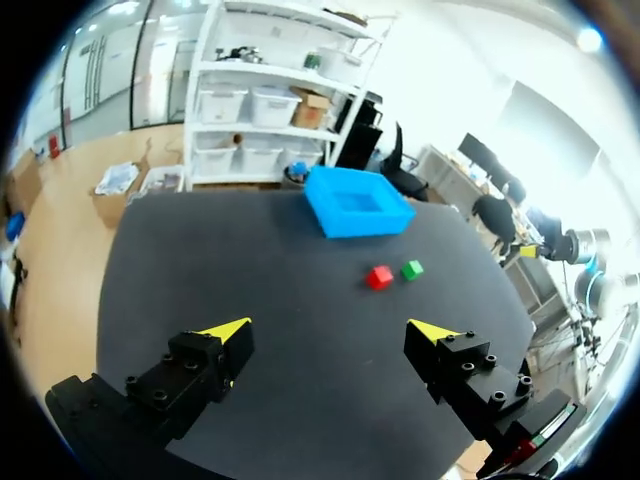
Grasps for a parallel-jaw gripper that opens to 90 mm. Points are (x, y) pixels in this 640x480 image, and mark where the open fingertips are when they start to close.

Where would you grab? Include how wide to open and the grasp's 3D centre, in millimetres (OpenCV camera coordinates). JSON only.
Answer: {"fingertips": [[400, 262], [418, 283]], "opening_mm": 60, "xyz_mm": [171, 61, 427]}

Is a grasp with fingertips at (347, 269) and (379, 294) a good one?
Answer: No

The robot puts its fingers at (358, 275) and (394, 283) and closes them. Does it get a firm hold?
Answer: Yes

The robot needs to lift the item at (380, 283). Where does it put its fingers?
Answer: [[361, 268], [393, 291]]

